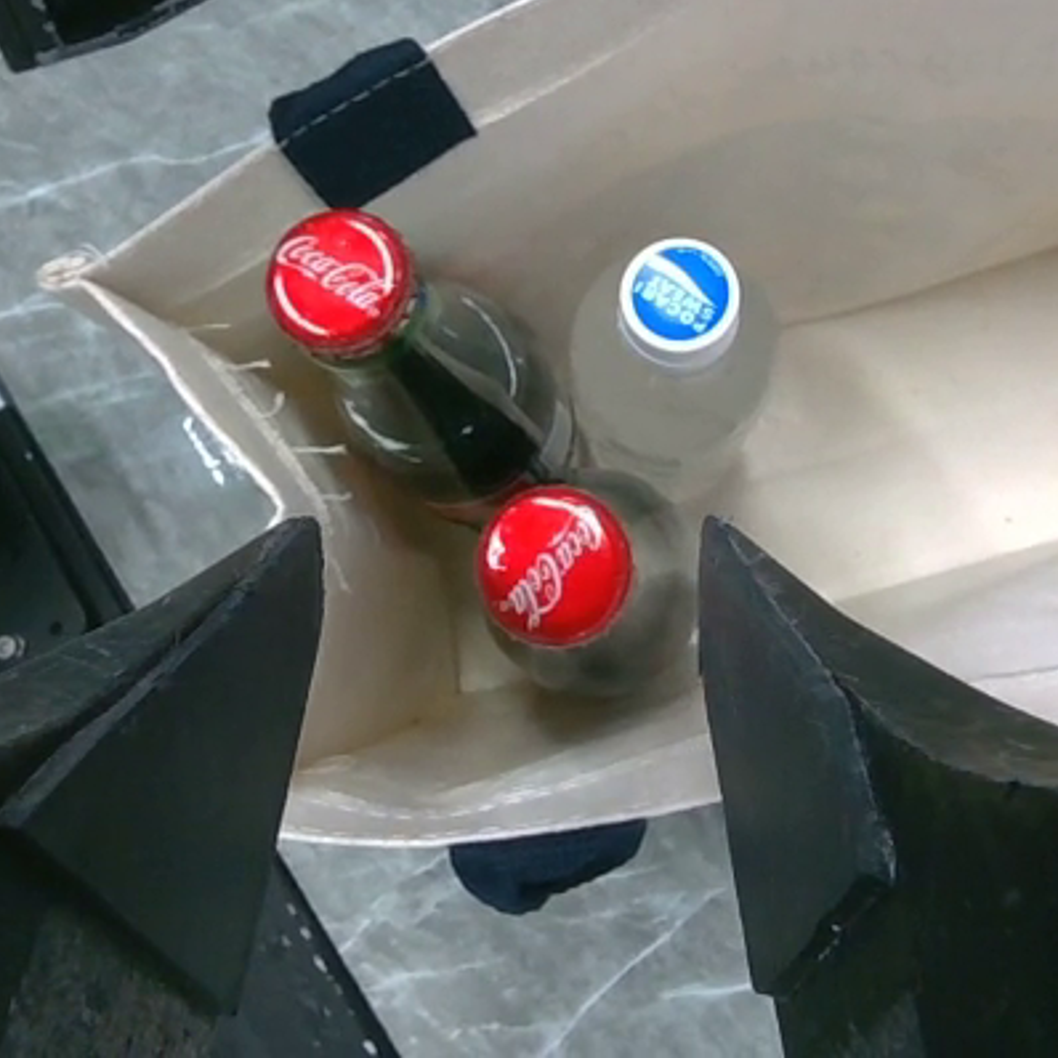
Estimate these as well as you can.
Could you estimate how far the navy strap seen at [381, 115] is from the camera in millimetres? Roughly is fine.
228 millimeters

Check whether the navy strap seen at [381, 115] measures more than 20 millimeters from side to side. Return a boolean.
true

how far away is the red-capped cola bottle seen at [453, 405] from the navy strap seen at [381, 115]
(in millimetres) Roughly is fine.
68 millimeters

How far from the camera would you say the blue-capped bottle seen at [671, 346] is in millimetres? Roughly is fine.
257 millimeters

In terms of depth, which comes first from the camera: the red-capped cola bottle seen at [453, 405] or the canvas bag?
the red-capped cola bottle

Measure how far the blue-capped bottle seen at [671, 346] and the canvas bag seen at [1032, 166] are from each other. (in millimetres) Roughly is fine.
161 millimeters

